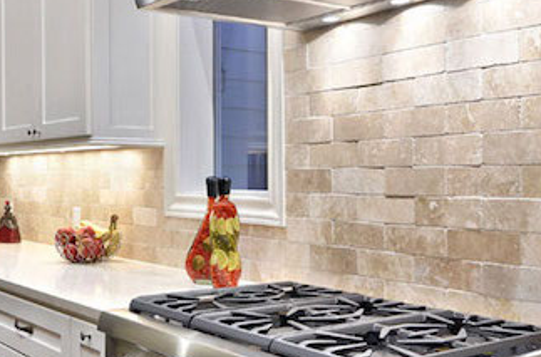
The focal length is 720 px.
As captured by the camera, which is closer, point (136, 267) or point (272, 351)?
point (272, 351)

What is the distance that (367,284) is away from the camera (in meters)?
2.07

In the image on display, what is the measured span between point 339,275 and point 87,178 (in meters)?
1.69

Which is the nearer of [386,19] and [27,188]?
[386,19]

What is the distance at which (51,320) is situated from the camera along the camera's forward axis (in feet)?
7.02

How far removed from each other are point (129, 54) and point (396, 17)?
1188mm

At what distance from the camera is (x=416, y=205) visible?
1.93m

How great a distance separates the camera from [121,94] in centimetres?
275

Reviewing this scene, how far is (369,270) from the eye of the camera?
2.06 metres

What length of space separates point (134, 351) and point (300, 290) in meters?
0.54

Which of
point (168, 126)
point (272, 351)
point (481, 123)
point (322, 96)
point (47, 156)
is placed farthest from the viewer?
point (47, 156)

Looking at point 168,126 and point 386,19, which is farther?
point 168,126

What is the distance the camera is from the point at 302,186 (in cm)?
229

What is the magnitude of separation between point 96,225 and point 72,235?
0.38 metres

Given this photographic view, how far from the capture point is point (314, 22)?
7.21 feet

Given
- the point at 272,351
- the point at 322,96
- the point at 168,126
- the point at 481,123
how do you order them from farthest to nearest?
the point at 168,126
the point at 322,96
the point at 481,123
the point at 272,351

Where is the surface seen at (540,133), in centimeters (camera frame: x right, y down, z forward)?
(60, -10, 166)

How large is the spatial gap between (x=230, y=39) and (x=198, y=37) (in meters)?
0.14

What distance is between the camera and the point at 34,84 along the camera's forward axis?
3.04 metres

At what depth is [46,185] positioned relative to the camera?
383 cm

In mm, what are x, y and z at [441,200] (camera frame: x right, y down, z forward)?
(433, 56, 1867)

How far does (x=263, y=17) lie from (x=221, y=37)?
2.48ft

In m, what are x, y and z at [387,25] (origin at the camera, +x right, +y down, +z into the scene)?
(0.32, -0.42, 2.02)
